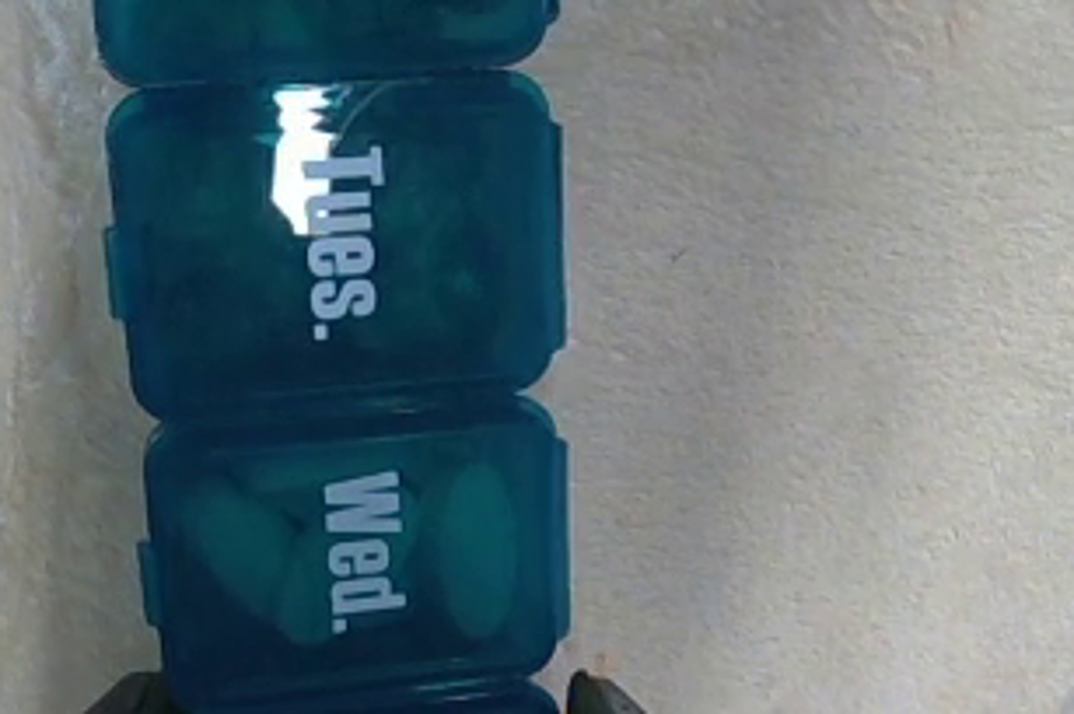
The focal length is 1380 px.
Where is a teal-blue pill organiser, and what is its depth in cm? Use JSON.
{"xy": [316, 239], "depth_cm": 11.9}
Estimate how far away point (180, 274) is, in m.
0.12
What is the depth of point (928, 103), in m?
0.15
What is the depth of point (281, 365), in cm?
12.2
